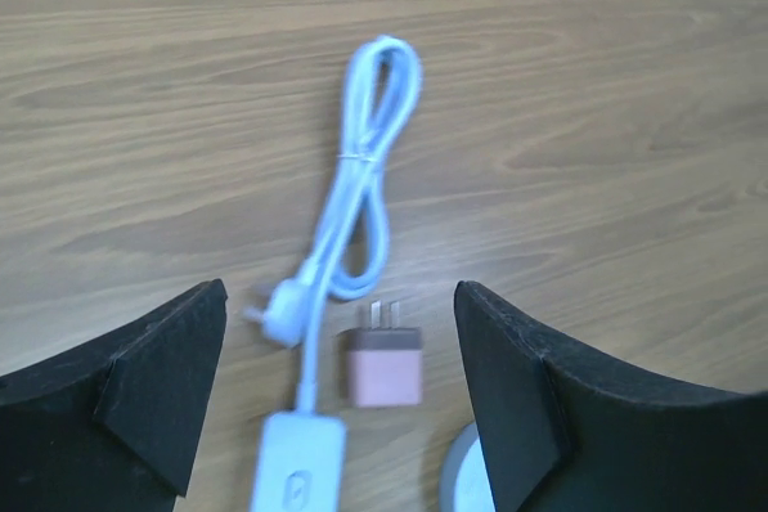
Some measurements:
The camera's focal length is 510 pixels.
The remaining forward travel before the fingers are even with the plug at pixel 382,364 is 4.3cm.
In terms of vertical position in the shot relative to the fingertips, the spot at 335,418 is further down.
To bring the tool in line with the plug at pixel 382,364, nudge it right.
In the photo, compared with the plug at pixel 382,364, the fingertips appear higher.
